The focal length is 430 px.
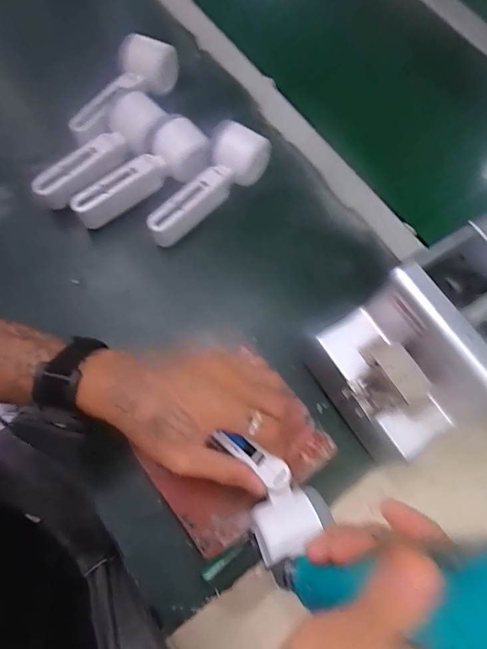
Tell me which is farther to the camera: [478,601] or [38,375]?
[38,375]

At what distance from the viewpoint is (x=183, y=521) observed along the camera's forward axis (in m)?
0.356

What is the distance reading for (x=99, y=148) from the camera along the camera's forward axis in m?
0.460

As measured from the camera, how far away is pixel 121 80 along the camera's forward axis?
483mm

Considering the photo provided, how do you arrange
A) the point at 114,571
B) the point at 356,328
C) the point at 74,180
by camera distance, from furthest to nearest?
the point at 114,571, the point at 74,180, the point at 356,328

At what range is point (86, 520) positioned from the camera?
1.653 ft

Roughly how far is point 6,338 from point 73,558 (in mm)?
282

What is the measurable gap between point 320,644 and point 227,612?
198 mm

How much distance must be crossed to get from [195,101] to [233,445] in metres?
0.444

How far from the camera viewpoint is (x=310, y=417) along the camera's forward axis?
1.274ft

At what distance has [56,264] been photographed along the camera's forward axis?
0.496 metres

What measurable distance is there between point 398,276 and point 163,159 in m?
0.287

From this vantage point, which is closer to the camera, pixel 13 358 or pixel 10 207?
pixel 13 358

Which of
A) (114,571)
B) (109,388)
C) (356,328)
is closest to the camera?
(109,388)

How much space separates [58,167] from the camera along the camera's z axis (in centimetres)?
45.4

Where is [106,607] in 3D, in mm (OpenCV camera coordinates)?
(-152, 314, 480)

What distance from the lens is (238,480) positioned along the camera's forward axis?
0.324 metres

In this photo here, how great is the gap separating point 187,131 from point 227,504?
0.373 m

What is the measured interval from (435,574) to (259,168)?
42.0 cm

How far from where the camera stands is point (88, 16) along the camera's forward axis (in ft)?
2.462

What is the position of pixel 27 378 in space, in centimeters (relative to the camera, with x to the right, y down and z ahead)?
(-16.5, 4.1, 33.1)

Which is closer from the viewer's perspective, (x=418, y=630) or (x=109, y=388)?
(x=418, y=630)

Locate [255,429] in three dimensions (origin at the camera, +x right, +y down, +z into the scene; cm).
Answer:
(0.9, 7.4, 30.7)
